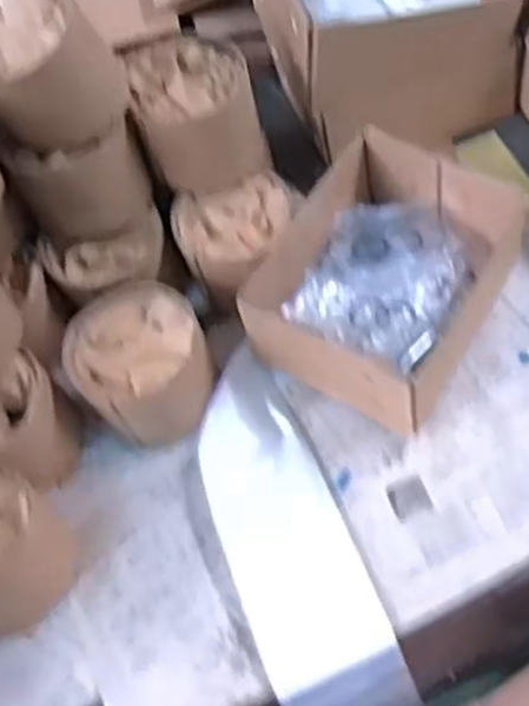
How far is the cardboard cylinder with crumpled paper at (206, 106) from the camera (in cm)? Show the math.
Edge pixels: (175, 36), (216, 192)
Real size ≈ 12.7 cm
Apparent size = √((216 - 175)² + (192 - 36)²) = 161 px
Focal length ≈ 850 px
Depth = focal length · real size / apparent size = 850 · 12.7 / 161 = 67.0 cm
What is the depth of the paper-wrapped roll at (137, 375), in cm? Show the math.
Edge pixels: (144, 281), (144, 447)
Real size ≈ 12.4 cm
Apparent size = 447 - 281 = 166 px
Depth = focal length · real size / apparent size = 850 · 12.4 / 166 = 63.5 cm
